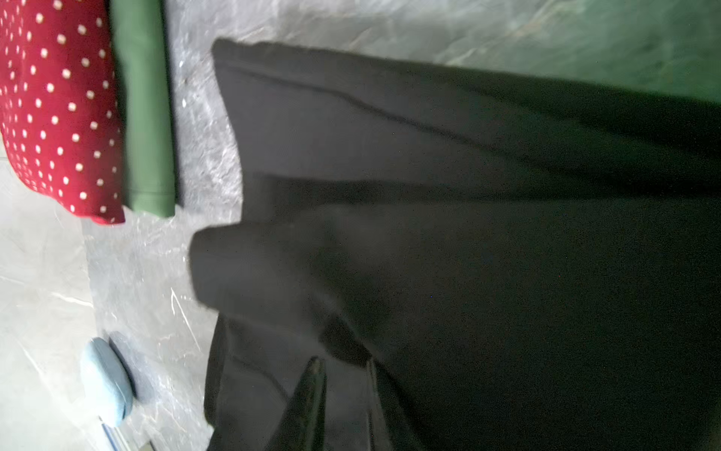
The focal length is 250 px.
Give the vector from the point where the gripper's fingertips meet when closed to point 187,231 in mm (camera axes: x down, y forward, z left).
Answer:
(-46, 107, 128)

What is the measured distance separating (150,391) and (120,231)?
0.620ft

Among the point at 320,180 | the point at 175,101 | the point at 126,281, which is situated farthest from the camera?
the point at 126,281

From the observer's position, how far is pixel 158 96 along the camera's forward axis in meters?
0.178

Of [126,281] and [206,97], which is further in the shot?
[126,281]

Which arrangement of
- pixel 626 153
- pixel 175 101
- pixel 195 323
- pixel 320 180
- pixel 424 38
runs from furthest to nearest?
pixel 195 323 → pixel 175 101 → pixel 320 180 → pixel 424 38 → pixel 626 153

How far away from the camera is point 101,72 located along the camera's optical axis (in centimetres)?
15.7

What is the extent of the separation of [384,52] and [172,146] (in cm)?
18.2

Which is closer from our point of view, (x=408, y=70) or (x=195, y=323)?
(x=408, y=70)

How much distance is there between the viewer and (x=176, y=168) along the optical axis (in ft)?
0.648

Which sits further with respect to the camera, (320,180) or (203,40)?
(203,40)

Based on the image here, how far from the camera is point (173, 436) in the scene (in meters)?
0.287

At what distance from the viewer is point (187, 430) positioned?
0.849 ft

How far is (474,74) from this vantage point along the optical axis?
0.253ft

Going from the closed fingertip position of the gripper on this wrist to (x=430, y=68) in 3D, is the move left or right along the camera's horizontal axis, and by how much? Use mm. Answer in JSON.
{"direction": "right", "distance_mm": 27}

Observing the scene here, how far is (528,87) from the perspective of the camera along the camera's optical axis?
7.0 cm

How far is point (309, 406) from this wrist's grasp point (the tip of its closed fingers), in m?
0.027

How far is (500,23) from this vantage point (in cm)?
7.3

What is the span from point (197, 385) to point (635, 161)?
305 millimetres

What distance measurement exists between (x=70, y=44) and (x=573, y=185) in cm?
25.0

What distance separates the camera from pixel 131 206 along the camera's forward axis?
0.185 meters

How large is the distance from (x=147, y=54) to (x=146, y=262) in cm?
18.8

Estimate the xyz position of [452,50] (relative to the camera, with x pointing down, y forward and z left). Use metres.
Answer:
(-0.052, 0.080, -0.033)

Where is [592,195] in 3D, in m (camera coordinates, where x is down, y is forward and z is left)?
(-0.007, 0.065, -0.063)

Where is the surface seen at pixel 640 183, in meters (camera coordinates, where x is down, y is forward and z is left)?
(-0.010, 0.061, -0.071)

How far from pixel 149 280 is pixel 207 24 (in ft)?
0.777

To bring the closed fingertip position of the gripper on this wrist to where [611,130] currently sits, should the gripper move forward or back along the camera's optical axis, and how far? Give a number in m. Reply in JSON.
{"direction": "back", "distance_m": 0.032}
